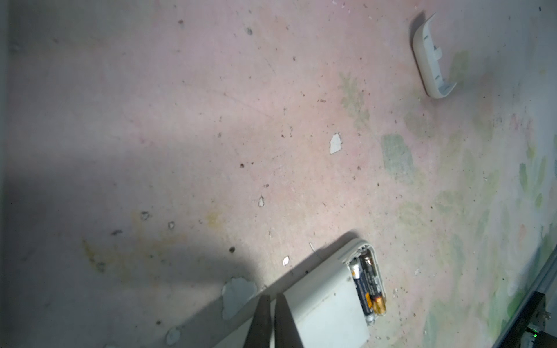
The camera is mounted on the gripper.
Q: Which is farther away in this picture, the surface at <214, 39> or the white cover at <432, 60>? Tell me briefly.
A: I'd go with the white cover at <432, 60>.
Q: What's the camera's distance to the surface at <182, 325>? Use centimeters. Roughly is fine. Tell me briefly.
A: Roughly 9 cm from the viewpoint.
Q: I want the one farther from the camera, the surface at <145, 234> or the surface at <445, 113>. Tell me briefly.
A: The surface at <445, 113> is the farther one.
Q: Estimate the camera's range to the surface at <215, 317>. Use centimeters. Roughly is fine. Tell me briefly.
A: 10 cm, roughly.
Q: Please report the distance between the lens and the surface at <172, 174>. Use centimeters. Roughly is fine. Tell me briefly.
A: The camera is 9 cm from the surface at <172, 174>.
Q: Tell me how far into the scene the surface at <176, 224> sits, measured from the camera. Use centimeters. Roughly is fine. Tell me briefly.
A: The surface at <176, 224> sits about 9 cm away.
